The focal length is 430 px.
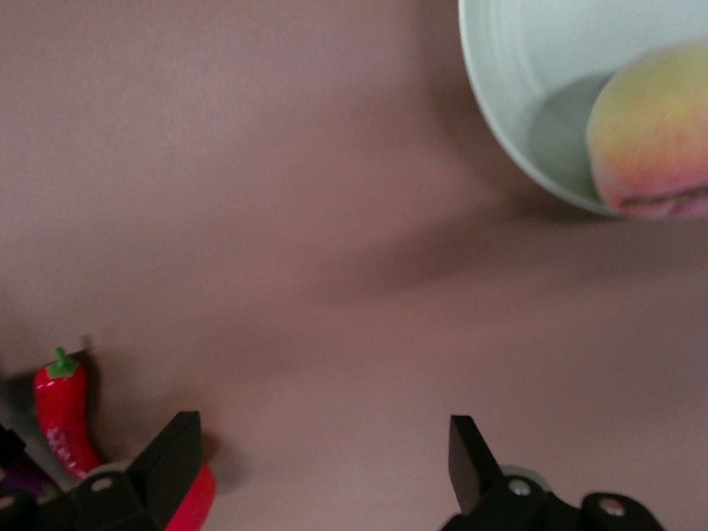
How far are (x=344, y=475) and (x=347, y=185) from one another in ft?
0.826

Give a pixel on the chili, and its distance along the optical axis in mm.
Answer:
(61, 420), 331 mm

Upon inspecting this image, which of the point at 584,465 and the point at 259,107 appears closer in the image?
the point at 259,107

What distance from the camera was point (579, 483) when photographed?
1.148 ft

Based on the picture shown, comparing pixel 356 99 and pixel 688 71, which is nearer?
pixel 688 71

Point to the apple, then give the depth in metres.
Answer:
[200,503], 0.324 metres

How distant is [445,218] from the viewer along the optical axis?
26.6cm

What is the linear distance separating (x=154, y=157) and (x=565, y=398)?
0.329 metres

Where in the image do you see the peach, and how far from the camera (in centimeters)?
[653, 133], 19.3 centimeters

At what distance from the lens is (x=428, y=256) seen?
10.91 inches

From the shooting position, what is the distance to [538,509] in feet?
0.316

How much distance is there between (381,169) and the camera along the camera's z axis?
0.839 feet

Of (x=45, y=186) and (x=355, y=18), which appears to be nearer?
(x=355, y=18)

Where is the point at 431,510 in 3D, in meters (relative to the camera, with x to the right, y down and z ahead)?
(0.067, 0.216, 0.376)

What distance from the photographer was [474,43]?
20.2 centimetres

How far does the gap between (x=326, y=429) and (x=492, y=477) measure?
253mm

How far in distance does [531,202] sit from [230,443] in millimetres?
301

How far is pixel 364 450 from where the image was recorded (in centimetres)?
35.3

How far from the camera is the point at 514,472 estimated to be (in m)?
0.108

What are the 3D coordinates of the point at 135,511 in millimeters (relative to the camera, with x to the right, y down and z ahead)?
(-48, 53, 92)
